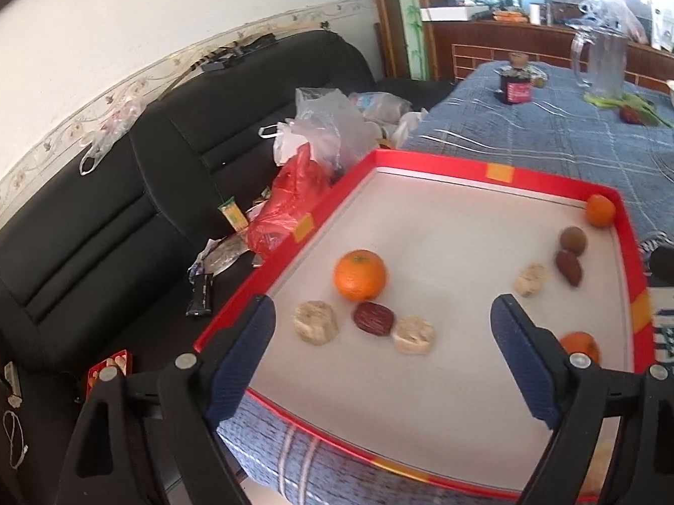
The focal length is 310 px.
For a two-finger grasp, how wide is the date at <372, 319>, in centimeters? about 2.5 cm
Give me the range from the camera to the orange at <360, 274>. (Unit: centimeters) about 18.5 cm
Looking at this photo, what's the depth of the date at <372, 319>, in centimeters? about 17.3 cm
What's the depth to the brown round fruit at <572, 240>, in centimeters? about 20.2 cm
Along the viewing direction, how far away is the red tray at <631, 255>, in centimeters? about 17.9 cm
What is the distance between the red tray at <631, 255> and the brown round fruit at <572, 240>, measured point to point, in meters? about 0.053 m
